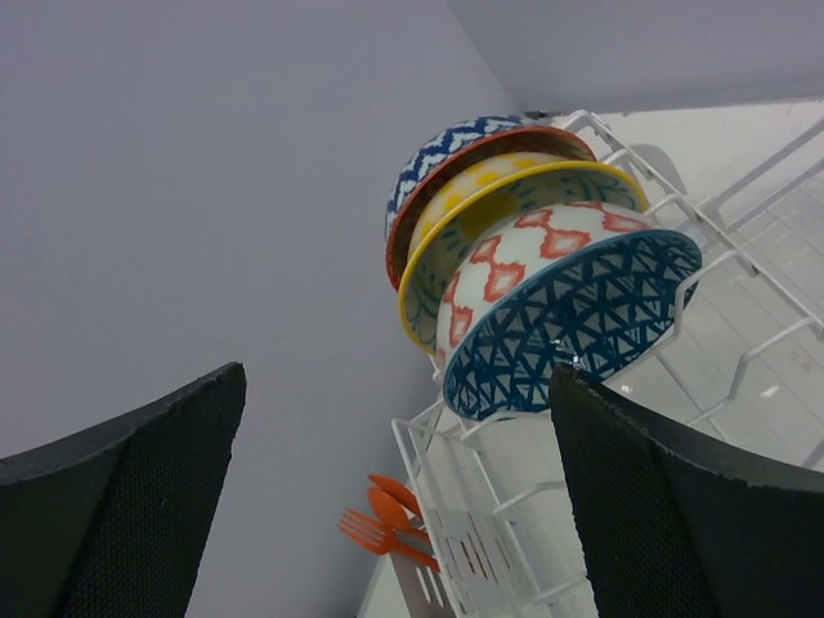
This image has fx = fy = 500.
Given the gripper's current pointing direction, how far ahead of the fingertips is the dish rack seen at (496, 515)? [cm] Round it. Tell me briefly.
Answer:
Roughly 9 cm ahead of the tips.
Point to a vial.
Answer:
I don't see the vial anywhere in the frame.
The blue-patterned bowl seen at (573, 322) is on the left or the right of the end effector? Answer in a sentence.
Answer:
It's right for the blue-patterned bowl seen at (573, 322).
